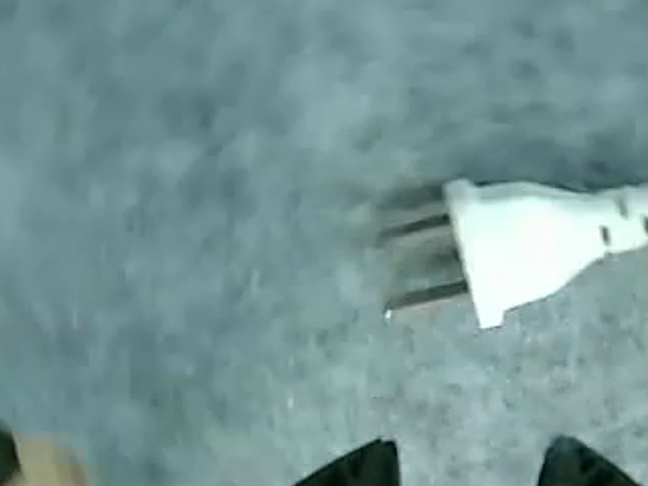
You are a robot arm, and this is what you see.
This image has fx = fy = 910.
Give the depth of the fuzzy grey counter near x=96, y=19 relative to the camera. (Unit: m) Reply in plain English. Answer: Measured from the camera, the fuzzy grey counter near x=96, y=19 is 0.150 meters away.
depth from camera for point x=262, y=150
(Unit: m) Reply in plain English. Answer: Point x=262, y=150 lies at roughly 0.155 meters from the camera.
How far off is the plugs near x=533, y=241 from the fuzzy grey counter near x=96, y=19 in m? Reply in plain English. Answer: The real-world distance between the fuzzy grey counter near x=96, y=19 and the plugs near x=533, y=241 is approximately 0.076 meters.
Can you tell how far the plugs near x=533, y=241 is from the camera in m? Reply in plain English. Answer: The distance from the camera to the plugs near x=533, y=241 comes out to 0.147 meters.
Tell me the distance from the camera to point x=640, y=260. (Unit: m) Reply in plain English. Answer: Point x=640, y=260 sits 0.153 meters from the camera.
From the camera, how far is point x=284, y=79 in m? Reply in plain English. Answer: The camera sees point x=284, y=79 at a depth of 0.150 meters.
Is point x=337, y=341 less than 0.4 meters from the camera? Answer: yes
